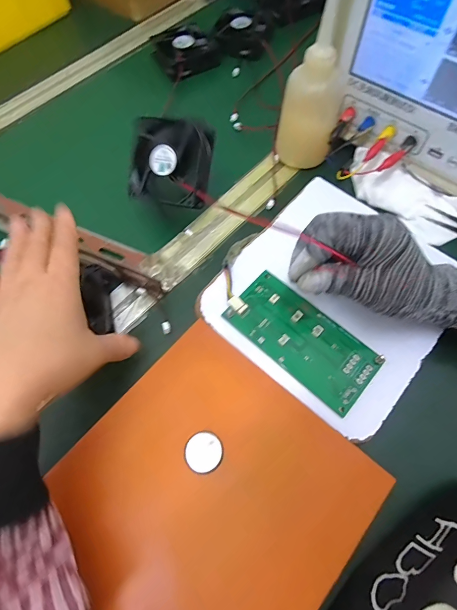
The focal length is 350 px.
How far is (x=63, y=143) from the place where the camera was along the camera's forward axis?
0.517 m

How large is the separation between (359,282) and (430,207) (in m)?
0.181

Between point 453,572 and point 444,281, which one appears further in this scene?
point 444,281

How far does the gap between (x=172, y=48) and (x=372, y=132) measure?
0.318 metres

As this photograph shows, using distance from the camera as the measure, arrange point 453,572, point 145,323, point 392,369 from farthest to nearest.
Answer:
point 145,323 → point 392,369 → point 453,572

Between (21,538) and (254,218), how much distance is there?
332 millimetres

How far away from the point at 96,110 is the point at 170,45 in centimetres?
14.3

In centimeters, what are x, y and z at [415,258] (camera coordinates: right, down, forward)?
(13.7, -3.4, 25.4)

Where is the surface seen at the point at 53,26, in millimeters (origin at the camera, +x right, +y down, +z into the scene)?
(-293, -465, 580)

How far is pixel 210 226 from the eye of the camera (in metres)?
0.388

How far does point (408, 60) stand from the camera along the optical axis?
325mm

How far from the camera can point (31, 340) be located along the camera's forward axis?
209mm

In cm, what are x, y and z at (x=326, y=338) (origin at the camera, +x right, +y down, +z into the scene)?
(8.8, 3.0, 30.9)

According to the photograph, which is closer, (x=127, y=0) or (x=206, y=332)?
(x=206, y=332)

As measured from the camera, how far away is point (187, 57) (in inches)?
19.72

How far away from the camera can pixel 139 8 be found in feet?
1.786

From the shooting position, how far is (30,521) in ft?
0.596

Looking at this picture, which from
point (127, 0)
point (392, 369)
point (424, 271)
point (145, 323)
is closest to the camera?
point (424, 271)

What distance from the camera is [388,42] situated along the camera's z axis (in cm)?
32.6

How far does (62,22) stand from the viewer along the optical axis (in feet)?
1.908

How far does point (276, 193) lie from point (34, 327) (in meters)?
0.295

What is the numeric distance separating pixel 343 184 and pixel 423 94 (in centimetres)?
10.5

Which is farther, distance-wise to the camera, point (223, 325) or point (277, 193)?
point (277, 193)
